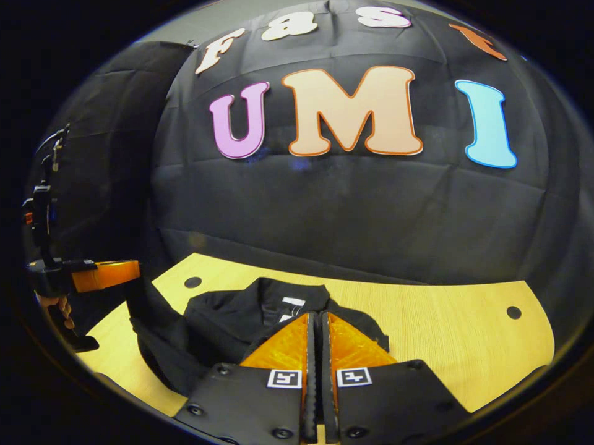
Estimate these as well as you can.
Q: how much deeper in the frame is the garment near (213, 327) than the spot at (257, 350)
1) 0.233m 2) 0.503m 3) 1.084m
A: 1
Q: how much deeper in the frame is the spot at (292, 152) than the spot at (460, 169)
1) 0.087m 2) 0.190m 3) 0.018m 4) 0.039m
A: 2
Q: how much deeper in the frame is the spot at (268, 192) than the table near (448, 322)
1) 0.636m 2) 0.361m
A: 2
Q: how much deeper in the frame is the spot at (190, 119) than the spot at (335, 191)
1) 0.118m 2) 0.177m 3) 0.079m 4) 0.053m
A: 2
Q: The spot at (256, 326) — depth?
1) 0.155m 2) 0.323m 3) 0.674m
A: 2
